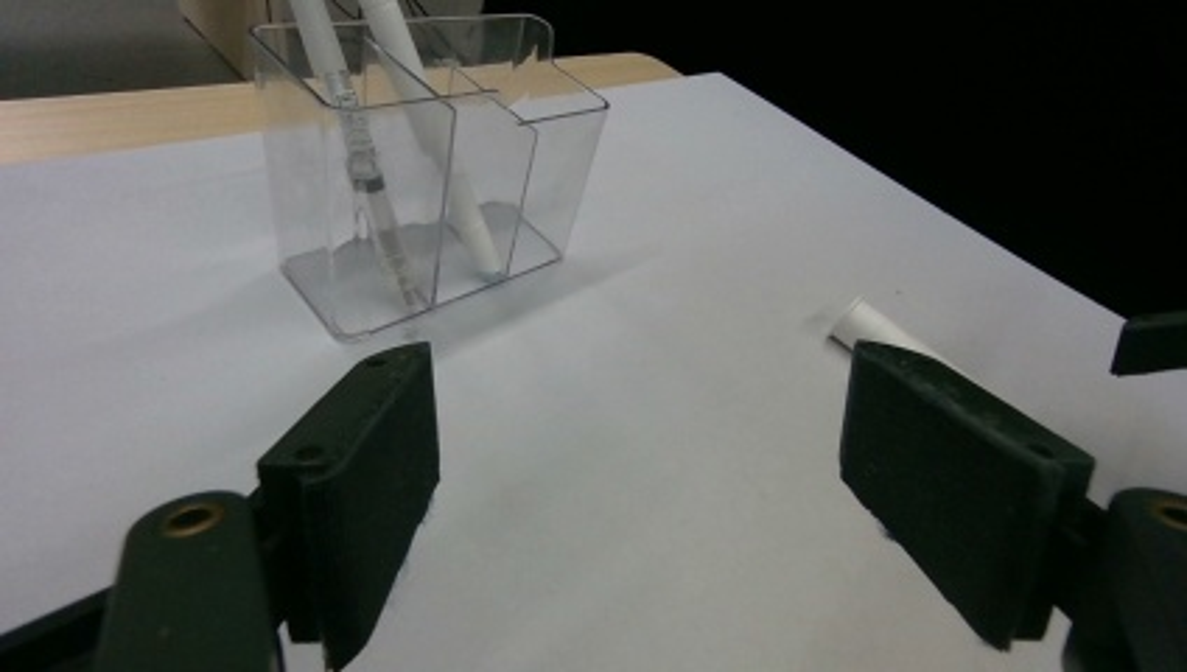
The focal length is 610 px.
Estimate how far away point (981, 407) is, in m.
0.08
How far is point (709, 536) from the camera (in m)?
0.23
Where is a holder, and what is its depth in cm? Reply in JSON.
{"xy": [480, 121], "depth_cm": 21.5}
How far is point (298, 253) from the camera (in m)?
0.24
